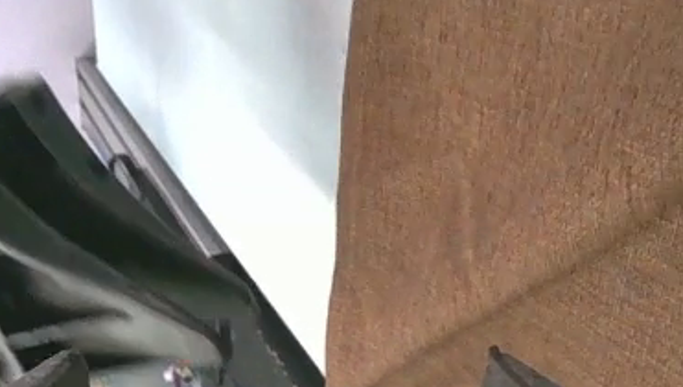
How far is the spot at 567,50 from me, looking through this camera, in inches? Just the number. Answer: 7.9
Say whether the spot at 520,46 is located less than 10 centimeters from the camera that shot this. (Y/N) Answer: N
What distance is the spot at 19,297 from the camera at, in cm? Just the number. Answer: 28.1
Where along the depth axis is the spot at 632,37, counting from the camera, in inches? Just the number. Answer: 7.1
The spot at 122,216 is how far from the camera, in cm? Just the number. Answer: 29.4
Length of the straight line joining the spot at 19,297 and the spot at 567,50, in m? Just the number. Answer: 0.203
